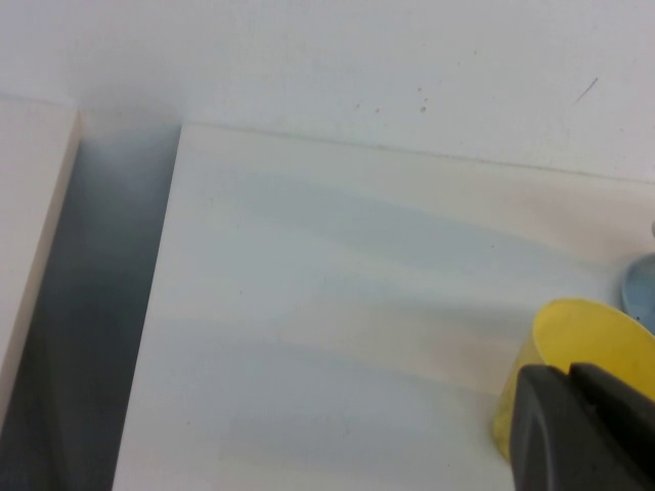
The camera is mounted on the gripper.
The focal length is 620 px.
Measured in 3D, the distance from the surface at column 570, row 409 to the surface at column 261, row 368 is 0.316 m.
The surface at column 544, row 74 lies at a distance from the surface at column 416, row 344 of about 0.316 m.
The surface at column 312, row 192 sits 0.556 m from the camera.
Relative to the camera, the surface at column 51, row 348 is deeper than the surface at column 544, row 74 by 0.230 m.
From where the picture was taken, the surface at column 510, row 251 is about 0.541 m away.
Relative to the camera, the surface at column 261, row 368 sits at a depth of 0.394 m.
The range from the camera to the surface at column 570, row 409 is 0.092 m.
